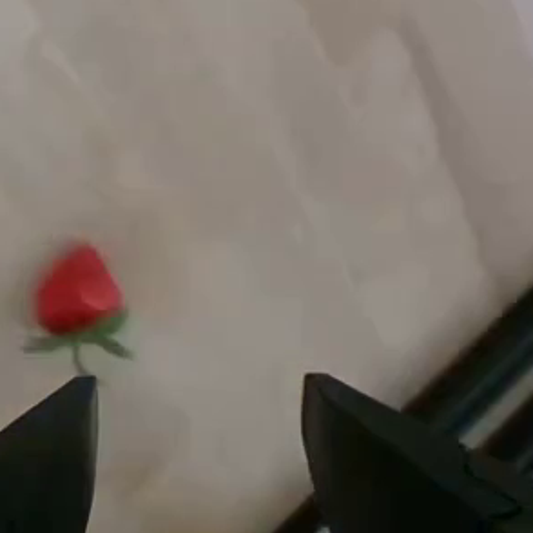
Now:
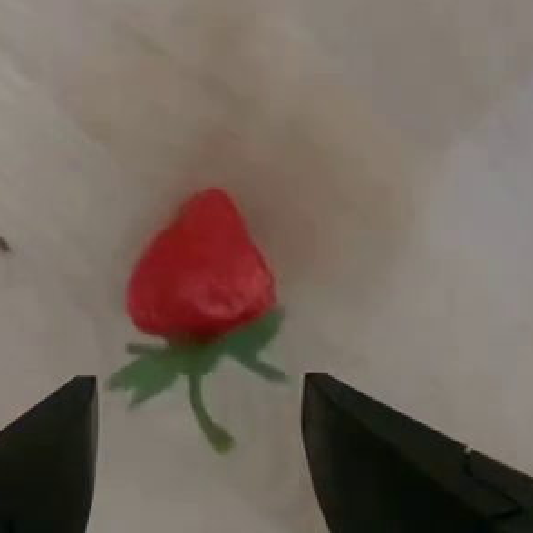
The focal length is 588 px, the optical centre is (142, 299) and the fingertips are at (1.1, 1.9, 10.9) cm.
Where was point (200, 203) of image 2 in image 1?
[80, 252]
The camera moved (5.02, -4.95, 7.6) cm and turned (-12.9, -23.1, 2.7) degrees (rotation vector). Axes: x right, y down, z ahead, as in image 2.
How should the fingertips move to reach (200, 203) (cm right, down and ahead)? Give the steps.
Same point in image 1: (80, 252)
Lens distortion: small
Without the rotation = (80, 252) rotated by (12.9, 23.1, -2.7) degrees = (321, 105)
Shift in x = 321 − 200 = 121 px
Pixels from centre = 321 − 142 = 179 px
Depth = (focal length × move right − pixels from centre × move ahead) ÷ shift = (588 × 5.02 − 179 × 7.6) ÷ 121 = (2951.76 − 1360.4) ÷ 121 = 1591.36 ÷ 121 = 13.2 cm
Right of the camera = (x − centre x) × depth ÷ focal length = (200 − 142) × 13.2 ÷ 588 = 1.3 cm
Down from the camera = (y − centre y) × depth ÷ focal length = (203 − 299) × 13.2 ÷ 588 = -2.2 cm
From the fingertips = (right, down, depth) − fingertips = (1.3, -2.2, 13.2) − (1.1, 1.9, 10.9) = (0.2, -4.1, 2.3) cm
Would the fingertips close on that exact spot? no
